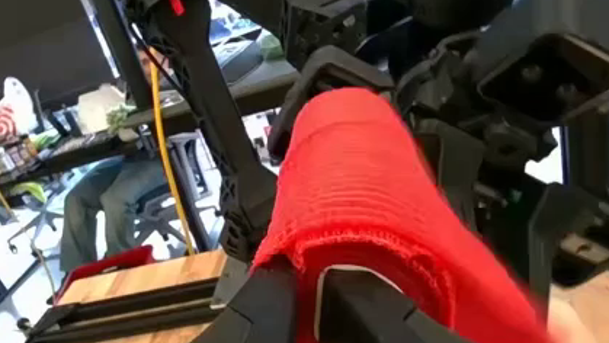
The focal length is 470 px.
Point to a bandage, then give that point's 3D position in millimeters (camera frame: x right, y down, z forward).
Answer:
(311,262), at (1, 19, 97)

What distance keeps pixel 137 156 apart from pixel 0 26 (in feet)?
5.29

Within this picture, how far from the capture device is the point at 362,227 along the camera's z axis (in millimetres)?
97

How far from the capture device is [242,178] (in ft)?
1.74

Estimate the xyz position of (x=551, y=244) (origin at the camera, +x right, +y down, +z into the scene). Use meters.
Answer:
(0.110, 0.033, 0.221)

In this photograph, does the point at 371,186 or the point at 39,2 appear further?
the point at 39,2

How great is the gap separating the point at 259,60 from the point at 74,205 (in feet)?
5.64

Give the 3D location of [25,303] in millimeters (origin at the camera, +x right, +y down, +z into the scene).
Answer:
(-1664, 784, 2597)

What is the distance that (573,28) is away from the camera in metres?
0.20

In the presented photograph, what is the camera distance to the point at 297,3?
1.173 feet

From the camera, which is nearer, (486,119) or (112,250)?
(486,119)

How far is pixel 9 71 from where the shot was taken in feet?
10.10

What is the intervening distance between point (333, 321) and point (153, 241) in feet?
8.20

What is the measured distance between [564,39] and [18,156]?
2.32m

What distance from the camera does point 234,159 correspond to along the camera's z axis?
528 mm

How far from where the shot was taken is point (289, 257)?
0.10 m

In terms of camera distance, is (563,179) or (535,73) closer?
(535,73)

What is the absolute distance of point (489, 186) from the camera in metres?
0.24
